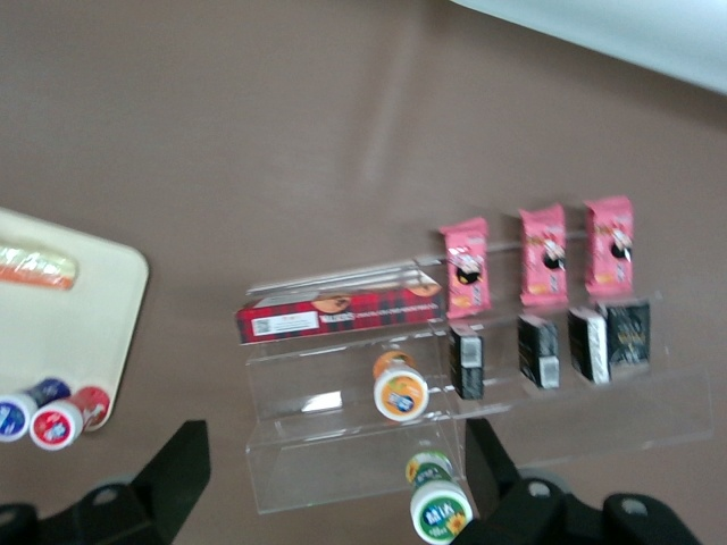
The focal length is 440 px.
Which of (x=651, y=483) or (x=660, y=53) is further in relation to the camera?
(x=651, y=483)

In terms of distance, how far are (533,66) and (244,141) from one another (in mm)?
410

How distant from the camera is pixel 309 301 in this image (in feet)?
1.651

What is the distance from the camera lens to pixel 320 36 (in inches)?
23.18

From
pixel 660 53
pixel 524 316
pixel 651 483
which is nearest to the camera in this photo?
pixel 524 316

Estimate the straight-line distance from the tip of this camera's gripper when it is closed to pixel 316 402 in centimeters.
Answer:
48.7

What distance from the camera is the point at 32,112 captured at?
1.922 feet

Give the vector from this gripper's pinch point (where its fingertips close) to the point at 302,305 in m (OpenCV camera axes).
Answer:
(-0.066, -0.016, 0.349)

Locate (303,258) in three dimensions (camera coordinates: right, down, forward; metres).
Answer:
(-0.090, -0.021, 0.610)

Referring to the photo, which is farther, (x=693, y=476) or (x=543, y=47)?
(x=693, y=476)

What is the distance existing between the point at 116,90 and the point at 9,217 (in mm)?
228

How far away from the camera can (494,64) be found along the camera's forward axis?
1.960 feet

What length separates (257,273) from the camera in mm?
610

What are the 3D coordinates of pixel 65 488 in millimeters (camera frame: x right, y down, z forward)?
(-439, 313, 627)

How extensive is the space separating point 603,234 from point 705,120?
0.248 metres

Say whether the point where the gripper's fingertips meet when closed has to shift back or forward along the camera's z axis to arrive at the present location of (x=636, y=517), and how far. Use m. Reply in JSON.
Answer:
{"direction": "back", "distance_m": 0.070}

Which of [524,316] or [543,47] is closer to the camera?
[524,316]

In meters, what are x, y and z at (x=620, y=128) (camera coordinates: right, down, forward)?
(0.354, -0.203, 0.608)

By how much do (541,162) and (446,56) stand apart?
19.6cm

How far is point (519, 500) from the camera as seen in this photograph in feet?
0.303

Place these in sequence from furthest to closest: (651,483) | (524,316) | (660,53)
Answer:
(651,483) → (660,53) → (524,316)

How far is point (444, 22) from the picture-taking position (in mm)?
591

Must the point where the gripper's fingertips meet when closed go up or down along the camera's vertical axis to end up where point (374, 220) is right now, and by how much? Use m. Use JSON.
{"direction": "up", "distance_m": 0.126}

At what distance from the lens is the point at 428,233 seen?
61.2cm

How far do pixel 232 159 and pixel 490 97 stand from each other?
365 mm

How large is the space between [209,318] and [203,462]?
50.6 centimetres

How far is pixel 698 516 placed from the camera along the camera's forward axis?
2.145 feet
